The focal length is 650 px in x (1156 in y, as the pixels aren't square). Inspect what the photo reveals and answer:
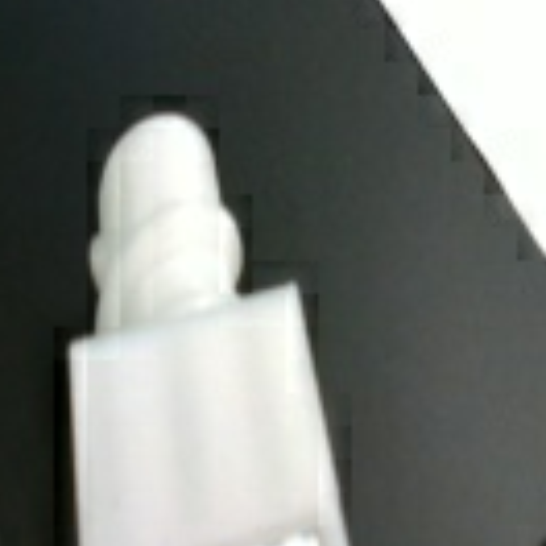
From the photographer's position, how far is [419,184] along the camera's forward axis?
13.9 cm

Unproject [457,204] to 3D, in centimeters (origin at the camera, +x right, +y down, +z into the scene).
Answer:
(3.8, -0.8, 13.8)

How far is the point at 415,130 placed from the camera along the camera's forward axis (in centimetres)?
14.4

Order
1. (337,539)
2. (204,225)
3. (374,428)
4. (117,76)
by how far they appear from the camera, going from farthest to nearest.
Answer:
(117,76) > (374,428) > (204,225) > (337,539)

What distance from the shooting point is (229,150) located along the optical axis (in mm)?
136

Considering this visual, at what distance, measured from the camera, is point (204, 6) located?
15.0cm

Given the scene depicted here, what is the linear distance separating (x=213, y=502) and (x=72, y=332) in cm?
5.1

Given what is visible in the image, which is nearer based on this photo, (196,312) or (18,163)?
(196,312)

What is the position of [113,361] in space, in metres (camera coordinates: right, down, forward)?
(-0.020, 0.006, 0.080)

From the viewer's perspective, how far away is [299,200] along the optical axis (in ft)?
0.438

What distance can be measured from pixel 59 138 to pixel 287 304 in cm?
6.7

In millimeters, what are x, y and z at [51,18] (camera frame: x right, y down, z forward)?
(-49, -32, 143)

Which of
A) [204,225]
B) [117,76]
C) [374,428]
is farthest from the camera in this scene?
[117,76]

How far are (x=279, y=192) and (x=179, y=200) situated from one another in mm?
39

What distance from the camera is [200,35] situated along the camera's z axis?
146 millimetres

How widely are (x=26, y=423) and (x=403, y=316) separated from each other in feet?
0.229

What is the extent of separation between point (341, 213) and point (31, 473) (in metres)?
0.066

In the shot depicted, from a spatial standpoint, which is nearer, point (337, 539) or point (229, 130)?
point (337, 539)

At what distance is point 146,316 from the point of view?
0.091 meters

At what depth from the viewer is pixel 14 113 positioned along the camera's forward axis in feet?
0.433

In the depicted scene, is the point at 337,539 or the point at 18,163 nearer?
the point at 337,539

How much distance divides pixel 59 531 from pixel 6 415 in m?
0.016

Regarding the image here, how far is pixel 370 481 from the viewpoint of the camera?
0.374 ft
